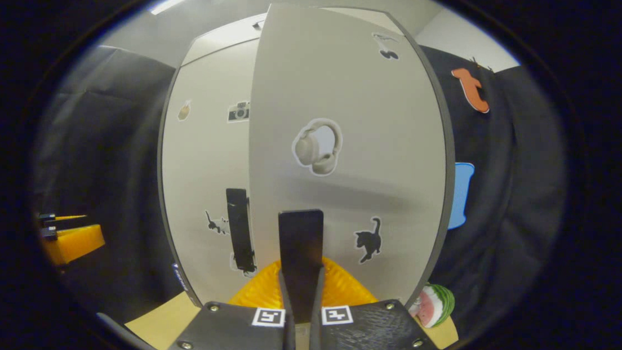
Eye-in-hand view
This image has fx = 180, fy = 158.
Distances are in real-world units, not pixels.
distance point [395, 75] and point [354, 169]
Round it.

A straight line from point [395, 75] to point [354, 169] would be 12 cm long.

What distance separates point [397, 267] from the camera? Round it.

Seen from the camera, point [397, 267] lies at a depth of 16 cm.

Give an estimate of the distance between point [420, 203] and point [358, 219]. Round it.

Measured in 3D, the distance from point [420, 203] to point [358, 219] is 7 cm.

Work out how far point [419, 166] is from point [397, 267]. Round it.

Point [419, 166] and point [397, 267] are 13 cm apart.

